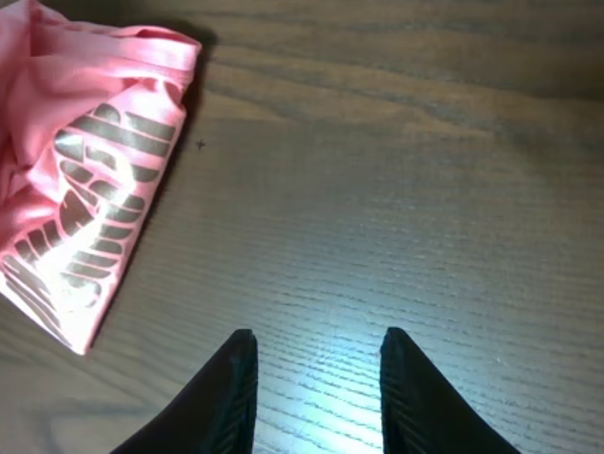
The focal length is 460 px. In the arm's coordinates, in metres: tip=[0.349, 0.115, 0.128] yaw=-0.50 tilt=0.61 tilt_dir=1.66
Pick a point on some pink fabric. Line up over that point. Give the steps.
Pink fabric: pixel (29, 114)
Going straight down, the gripper lands at: (423, 286)
Offset right in the picture ≈ -0.232 m
Offset up in the picture ≈ 0.098 m
Picture right, in the arm's axes = (cos(yaw), sin(yaw)) = (cos(-0.50), sin(-0.50)) = (0.878, -0.479)
Picture up, in the arm's axes = (-sin(yaw), cos(yaw)) = (0.479, 0.878)
Move = offset right * picture right + offset up * picture up = -0.232 * (0.878, -0.479) + 0.098 * (0.479, 0.878) = (-0.157, 0.197) m
New position = tip + move = (0.349, 0.115) + (-0.157, 0.197) = (0.192, 0.312) m
Length of the move = sqrt((-0.157)^2 + 0.197^2) = 0.252 m
Lined up before moving (within 0.02 m)? 0.252 >= 0.02, so no
